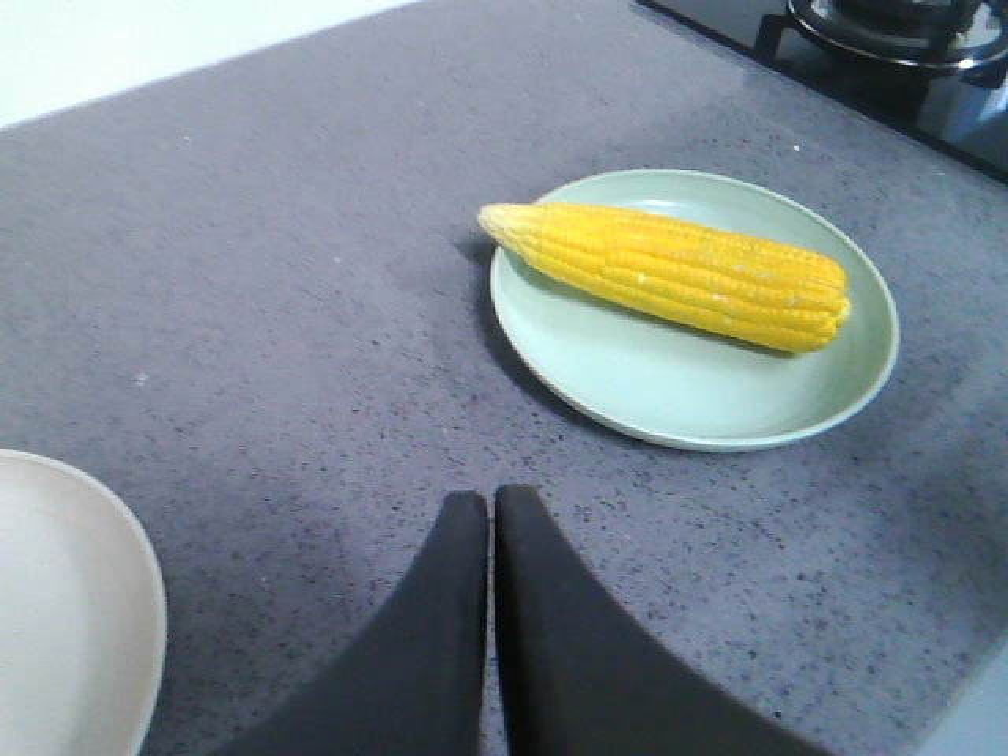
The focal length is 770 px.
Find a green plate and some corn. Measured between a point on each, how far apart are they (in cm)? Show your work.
Green plate: pixel (670, 385), depth ≈ 36.7 cm
Corn: pixel (775, 295), depth ≈ 35.8 cm
Difference in the image plane ≈ 6.2 cm
Depth difference = 36.7 - 35.8 = 0.9 cm
Total distance = sqrt(difference in the image plane^2 + depth difference^2) = sqrt(6.2^2 + 0.9^2) = 6.3 cm
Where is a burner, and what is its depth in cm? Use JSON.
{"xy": [953, 35], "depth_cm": 58.6}
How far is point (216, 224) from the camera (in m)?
0.460
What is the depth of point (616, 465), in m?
0.342
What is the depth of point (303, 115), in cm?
54.4
